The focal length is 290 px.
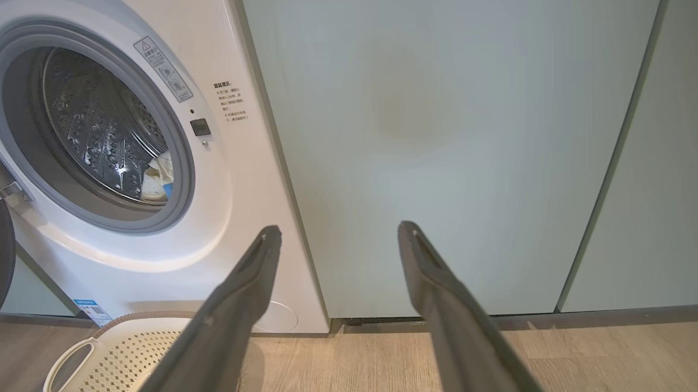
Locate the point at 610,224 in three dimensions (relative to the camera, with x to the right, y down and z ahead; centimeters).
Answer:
(36.9, 4.0, 40.4)

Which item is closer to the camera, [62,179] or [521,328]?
[62,179]

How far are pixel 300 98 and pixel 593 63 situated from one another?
31.8 centimetres

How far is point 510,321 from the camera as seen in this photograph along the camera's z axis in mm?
595

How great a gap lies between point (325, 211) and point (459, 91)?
0.755 feet

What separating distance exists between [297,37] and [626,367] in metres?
0.740

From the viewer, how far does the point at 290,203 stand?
0.411 meters

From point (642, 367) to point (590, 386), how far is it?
106mm

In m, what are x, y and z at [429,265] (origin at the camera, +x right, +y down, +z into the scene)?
(0.024, 0.021, 0.086)

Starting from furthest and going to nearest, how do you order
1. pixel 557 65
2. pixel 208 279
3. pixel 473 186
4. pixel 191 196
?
pixel 208 279 → pixel 191 196 → pixel 473 186 → pixel 557 65

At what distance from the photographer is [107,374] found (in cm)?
52.0

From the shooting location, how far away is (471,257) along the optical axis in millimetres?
447

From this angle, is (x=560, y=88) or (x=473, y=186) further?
(x=473, y=186)

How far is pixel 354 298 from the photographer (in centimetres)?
51.6

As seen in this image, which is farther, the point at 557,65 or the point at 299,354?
the point at 299,354

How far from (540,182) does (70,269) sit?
2.791 feet

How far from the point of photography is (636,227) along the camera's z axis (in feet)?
1.326

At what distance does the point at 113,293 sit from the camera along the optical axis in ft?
1.900

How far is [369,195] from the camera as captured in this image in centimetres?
39.6

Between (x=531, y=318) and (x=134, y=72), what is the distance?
2.618ft

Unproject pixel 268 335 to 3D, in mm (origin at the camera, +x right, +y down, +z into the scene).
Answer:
(-178, 309, 626)

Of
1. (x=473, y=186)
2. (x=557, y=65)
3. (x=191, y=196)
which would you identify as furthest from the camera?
(x=191, y=196)

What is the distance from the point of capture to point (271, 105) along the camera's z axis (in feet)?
1.103
